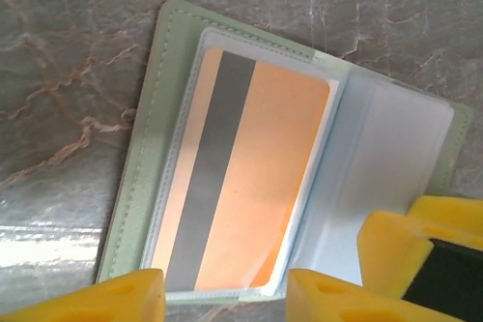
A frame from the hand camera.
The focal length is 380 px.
**Question:** Along the approach direction, how far is the tan-orange credit card near (x=257, y=115) past the fingertips?
**Answer:** 54 millimeters

**Question:** Please give the horizontal and the vertical move that line up the jaws with the tan-orange credit card near (x=257, y=115).
**Answer:** Right by 11 millimeters / up by 24 millimeters

